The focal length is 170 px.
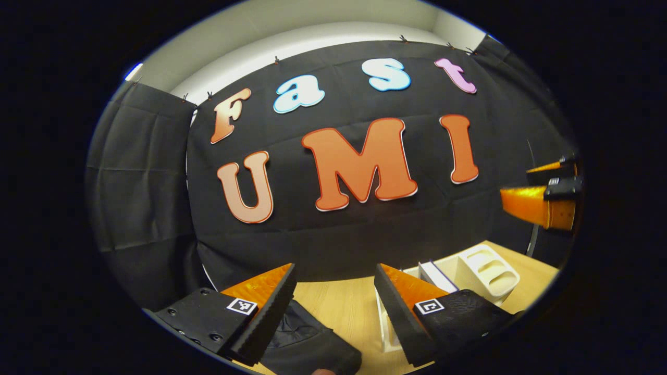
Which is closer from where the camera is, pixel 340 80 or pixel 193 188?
pixel 340 80

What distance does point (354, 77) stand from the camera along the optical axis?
1.837ft

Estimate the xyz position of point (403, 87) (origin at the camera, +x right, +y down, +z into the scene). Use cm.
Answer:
(28.9, -47.2, 50.6)

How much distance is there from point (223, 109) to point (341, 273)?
1.164m

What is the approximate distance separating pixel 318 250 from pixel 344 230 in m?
0.161

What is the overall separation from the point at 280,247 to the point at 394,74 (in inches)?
39.81

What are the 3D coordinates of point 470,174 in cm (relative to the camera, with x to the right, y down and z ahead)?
(54.1, -7.3, 48.1)

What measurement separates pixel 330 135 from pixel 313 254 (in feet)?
1.848

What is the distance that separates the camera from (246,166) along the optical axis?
67.1 cm

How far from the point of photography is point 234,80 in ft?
2.211

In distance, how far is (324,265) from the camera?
684mm

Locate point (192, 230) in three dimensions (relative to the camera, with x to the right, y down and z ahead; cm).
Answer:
(-92.5, 30.2, 78.3)

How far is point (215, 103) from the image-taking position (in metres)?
0.706

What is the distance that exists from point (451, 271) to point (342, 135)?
65.9 centimetres

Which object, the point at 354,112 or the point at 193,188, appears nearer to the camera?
the point at 354,112

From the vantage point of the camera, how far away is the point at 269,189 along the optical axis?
669mm

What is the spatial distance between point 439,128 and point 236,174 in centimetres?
89.0

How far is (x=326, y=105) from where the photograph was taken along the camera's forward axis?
1.966 ft

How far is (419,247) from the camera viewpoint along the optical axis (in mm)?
617

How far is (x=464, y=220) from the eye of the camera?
0.538 meters
